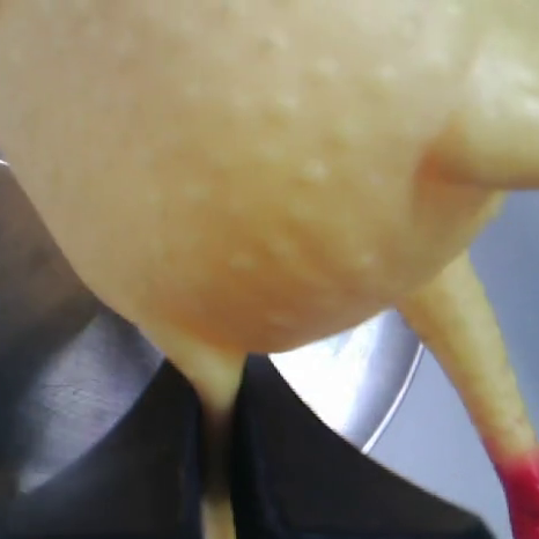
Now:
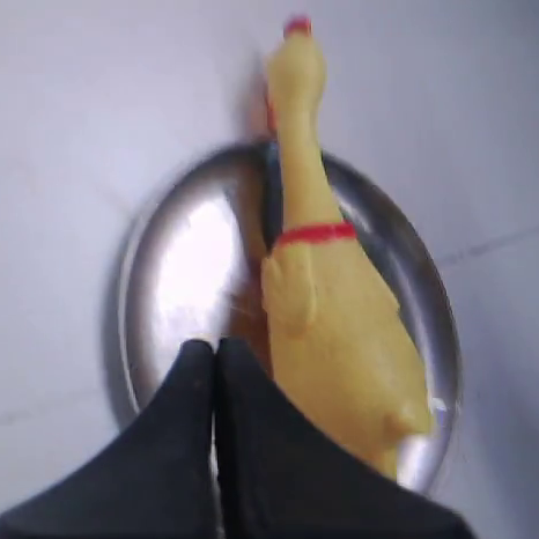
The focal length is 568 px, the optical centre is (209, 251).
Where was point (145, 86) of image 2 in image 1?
out of view
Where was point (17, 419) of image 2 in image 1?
out of view
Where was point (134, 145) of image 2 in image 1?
out of view
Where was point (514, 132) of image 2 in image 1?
out of view
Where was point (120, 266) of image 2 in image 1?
out of view
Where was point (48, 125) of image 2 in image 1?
out of view
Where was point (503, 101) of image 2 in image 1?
out of view
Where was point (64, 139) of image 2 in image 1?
out of view
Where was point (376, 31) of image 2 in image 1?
out of view
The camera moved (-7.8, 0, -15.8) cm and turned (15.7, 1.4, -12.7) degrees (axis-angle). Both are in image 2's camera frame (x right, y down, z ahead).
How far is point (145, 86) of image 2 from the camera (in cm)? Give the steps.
In image 1: out of view, so can't triangulate
Depth by eye: about 36.5 cm
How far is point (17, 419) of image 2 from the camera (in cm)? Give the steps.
In image 1: out of view, so can't triangulate
Depth by eye: about 29.5 cm
